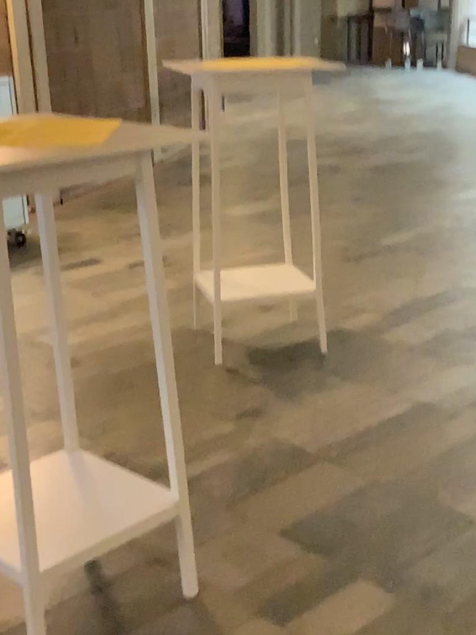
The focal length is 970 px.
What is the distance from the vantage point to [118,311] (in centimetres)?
485

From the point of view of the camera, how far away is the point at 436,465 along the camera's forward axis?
10.3 feet

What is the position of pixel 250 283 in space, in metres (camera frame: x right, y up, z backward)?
(0.05, 0.14, -4.03)

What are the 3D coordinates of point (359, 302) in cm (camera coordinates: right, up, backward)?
(60, 8, -482)

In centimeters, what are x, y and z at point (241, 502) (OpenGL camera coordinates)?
(1, -57, -295)

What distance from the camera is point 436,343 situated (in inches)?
168

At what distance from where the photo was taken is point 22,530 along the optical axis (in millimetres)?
2099

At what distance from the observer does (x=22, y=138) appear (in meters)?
2.08

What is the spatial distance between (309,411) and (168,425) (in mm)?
1420

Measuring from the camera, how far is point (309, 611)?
241 cm

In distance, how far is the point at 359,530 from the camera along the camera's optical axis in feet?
9.11

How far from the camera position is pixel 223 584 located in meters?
2.54

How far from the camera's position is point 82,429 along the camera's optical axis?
3622 mm
